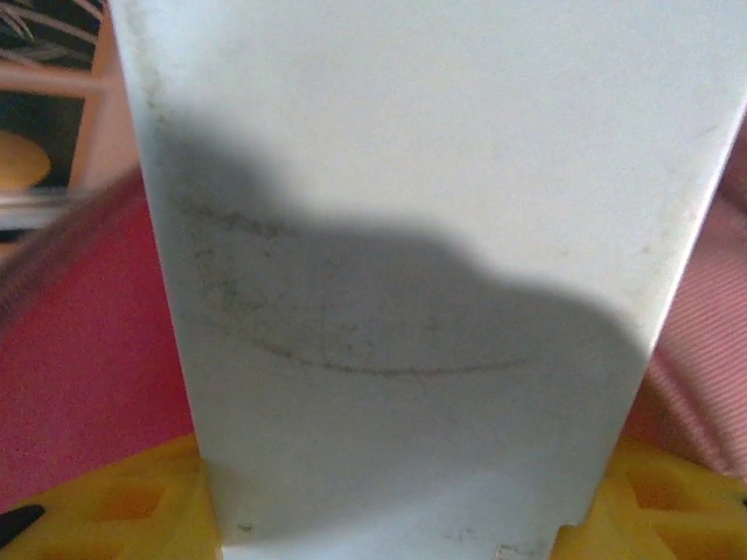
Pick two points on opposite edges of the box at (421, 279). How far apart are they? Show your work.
Real size: about 6.2 cm
Opposite edges: (165, 279), (678, 279)
Size in the image = 678 - 165 = 513 px
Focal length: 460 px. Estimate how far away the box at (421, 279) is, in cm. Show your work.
Distance from the camera = focal length * real size / size in the image = 460 * 6.2 / 513 = 5.6 cm
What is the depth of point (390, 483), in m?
0.070
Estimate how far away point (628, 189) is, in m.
0.049
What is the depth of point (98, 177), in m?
0.668
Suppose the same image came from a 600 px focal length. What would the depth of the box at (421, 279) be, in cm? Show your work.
Distance from the camera = focal length * real size / size in the image = 600 * 6.2 / 513 = 7.3 cm
